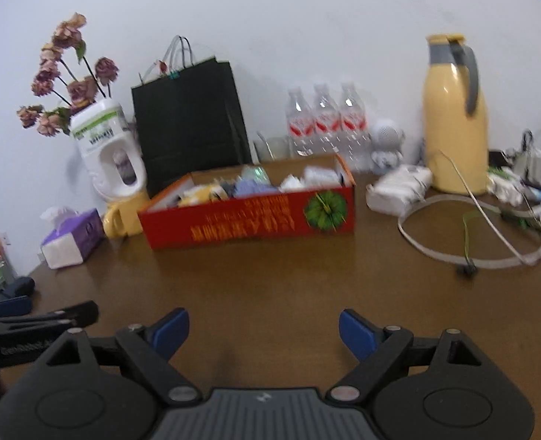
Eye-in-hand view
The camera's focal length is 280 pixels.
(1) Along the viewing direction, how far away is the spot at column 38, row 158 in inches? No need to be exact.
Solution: 32 inches
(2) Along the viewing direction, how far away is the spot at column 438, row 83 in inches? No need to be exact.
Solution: 16 inches
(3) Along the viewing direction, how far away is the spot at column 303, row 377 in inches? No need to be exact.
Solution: 7 inches
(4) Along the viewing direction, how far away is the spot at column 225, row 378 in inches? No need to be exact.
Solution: 7 inches
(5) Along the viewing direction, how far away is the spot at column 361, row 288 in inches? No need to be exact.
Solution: 10 inches
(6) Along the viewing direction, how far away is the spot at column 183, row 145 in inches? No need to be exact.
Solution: 24 inches
